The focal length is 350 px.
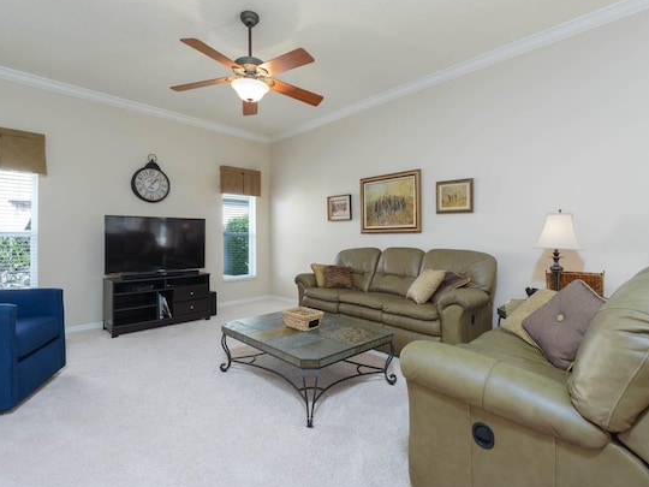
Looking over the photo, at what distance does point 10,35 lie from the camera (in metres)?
3.03

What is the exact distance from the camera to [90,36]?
121 inches

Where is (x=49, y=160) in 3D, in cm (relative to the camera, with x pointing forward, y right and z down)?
(400, -322, -97)

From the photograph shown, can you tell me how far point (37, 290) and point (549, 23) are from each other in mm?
4938

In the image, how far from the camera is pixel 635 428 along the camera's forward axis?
3.32ft

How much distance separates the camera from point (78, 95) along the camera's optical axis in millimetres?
4172

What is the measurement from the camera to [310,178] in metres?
5.57

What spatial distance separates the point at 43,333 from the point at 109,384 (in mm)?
629

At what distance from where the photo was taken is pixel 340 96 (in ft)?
14.8

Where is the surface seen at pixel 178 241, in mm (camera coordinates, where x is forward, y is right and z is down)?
(4713, -2001, -35)

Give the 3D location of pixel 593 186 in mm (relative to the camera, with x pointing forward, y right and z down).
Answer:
(2986, 2305, -486)

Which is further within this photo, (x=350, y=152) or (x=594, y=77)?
(x=350, y=152)

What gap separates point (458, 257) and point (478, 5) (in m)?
2.22

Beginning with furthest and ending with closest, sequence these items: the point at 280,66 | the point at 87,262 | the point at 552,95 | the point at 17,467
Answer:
1. the point at 87,262
2. the point at 552,95
3. the point at 280,66
4. the point at 17,467

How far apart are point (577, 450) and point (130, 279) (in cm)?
441

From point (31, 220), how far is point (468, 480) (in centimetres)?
484

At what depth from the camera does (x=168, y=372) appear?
2.95 meters

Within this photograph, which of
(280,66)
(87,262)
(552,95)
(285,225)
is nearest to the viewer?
(280,66)

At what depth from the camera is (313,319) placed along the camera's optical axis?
9.13 ft

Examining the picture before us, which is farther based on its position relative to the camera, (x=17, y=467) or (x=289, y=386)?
(x=289, y=386)

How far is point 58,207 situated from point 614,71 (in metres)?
5.77

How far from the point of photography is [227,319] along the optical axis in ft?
15.8

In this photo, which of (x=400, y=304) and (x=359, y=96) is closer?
(x=400, y=304)
